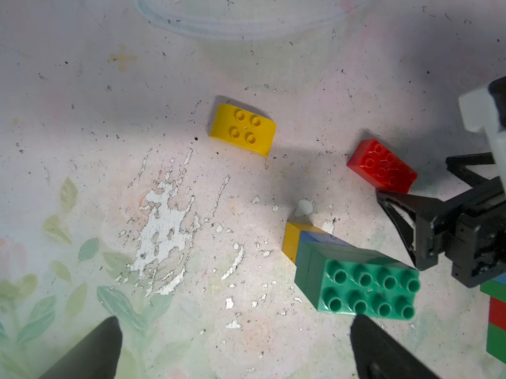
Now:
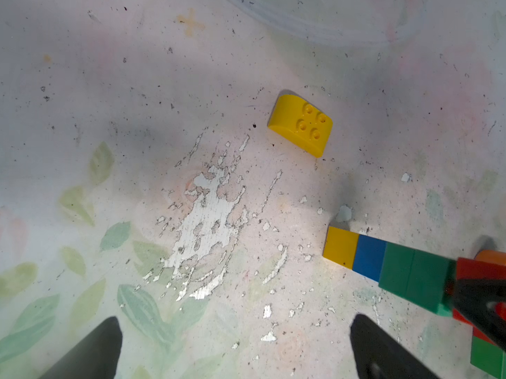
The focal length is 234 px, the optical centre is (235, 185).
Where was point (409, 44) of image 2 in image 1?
[374, 8]
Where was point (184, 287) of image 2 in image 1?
[149, 286]
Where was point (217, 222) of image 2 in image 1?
[171, 230]
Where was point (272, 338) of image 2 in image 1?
[237, 325]
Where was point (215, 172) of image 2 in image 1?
[163, 187]
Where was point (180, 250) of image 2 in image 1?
[142, 256]
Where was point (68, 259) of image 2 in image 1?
[57, 269]
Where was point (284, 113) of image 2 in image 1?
[219, 123]
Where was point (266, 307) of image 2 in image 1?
[228, 300]
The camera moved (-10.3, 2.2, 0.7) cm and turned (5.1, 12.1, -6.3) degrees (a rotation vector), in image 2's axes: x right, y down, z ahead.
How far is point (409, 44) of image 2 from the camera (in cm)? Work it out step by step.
Same point in image 1: (374, 8)
Lens distortion: small, but non-square pixels can throw off triangulation
Depth ≈ 28.3 cm
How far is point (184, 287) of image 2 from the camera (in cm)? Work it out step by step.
Same point in image 1: (149, 286)
Lens distortion: small, but non-square pixels can throw off triangulation
Depth ≈ 20.0 cm
